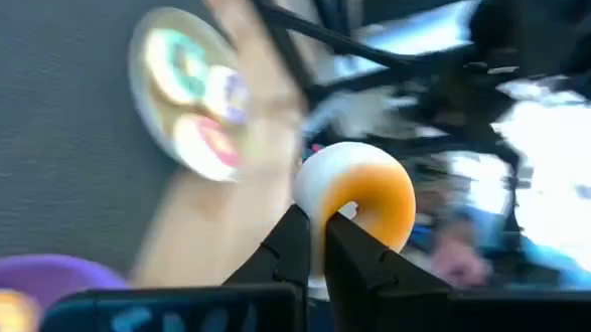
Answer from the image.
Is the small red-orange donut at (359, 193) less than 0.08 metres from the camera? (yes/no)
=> no
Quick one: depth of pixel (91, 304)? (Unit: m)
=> That's 0.034 metres.
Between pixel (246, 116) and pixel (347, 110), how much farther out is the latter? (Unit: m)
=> 0.291 metres, approximately.
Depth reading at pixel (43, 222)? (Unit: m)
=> It's about 0.222 metres away.
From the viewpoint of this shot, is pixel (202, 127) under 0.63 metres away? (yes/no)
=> yes
